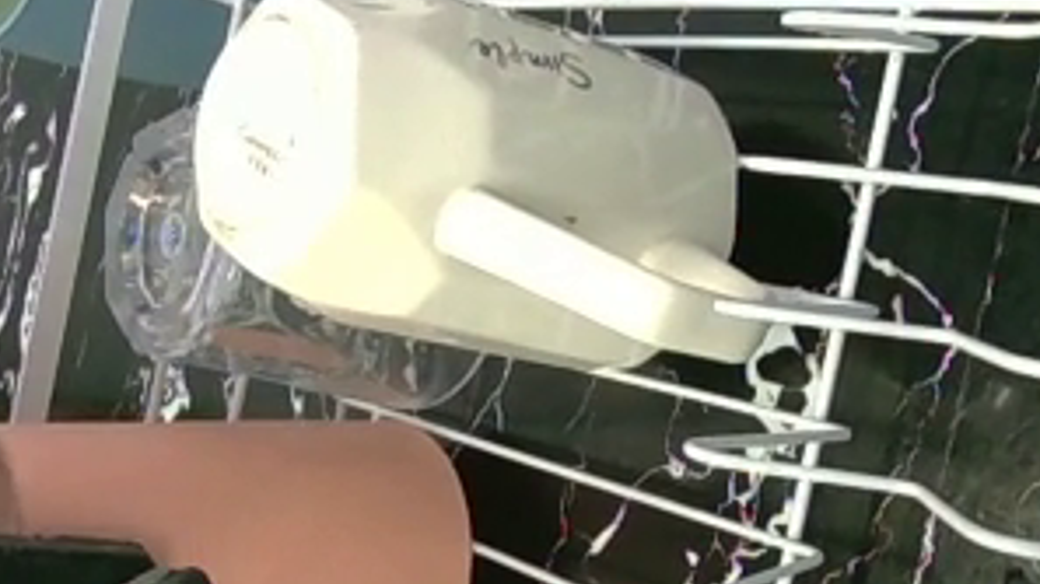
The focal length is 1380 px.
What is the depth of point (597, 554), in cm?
39.7
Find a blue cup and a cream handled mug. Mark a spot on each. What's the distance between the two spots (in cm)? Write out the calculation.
Blue cup: pixel (180, 29), depth ≈ 49.9 cm
Cream handled mug: pixel (453, 169), depth ≈ 28.1 cm
Gap across the image ≈ 15.4 cm
Depth gap = 49.9 − 28.1 = 21.8 cm
Distance = √(gap across the image² + depth gap²) = √(15.4² + 21.8²) = 26.7 cm
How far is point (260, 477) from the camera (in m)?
0.371
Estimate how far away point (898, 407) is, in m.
0.336
